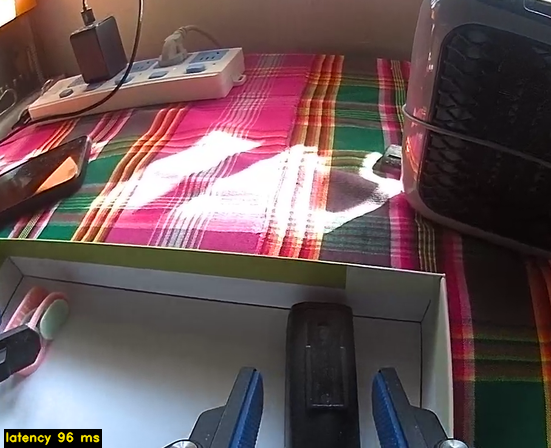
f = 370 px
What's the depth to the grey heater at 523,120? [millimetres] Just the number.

128

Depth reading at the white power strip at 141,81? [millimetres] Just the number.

334

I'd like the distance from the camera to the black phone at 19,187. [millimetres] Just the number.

261

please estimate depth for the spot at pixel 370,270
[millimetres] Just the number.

135

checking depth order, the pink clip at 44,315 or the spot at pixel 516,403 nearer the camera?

spot at pixel 516,403

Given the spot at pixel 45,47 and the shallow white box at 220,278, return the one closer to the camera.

shallow white box at 220,278

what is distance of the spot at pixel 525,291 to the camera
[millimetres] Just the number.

159

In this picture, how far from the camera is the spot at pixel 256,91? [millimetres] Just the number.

333

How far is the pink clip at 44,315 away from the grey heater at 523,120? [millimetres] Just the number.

239

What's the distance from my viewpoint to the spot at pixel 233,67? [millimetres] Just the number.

338

